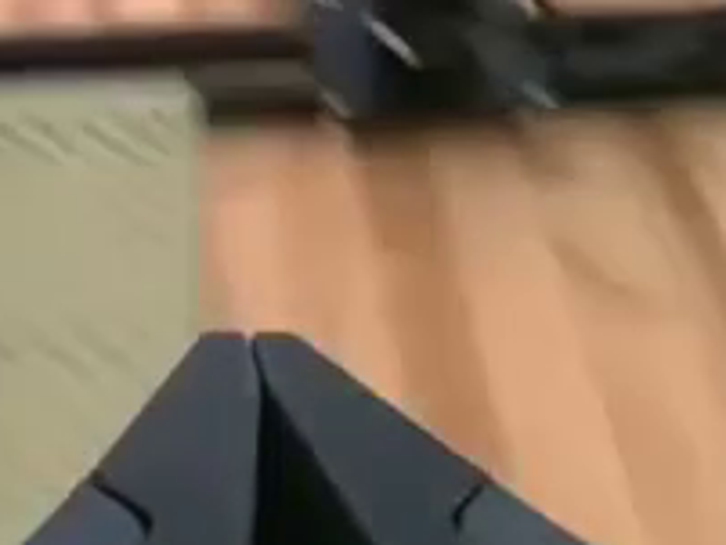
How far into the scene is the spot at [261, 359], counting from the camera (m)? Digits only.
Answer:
0.100
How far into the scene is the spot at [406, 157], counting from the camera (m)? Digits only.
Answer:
0.661
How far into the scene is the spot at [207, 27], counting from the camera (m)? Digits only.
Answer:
0.711
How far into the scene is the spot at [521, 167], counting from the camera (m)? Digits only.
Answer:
0.659
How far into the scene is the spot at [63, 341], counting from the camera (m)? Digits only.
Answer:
0.367
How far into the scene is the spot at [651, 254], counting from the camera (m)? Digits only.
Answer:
0.616
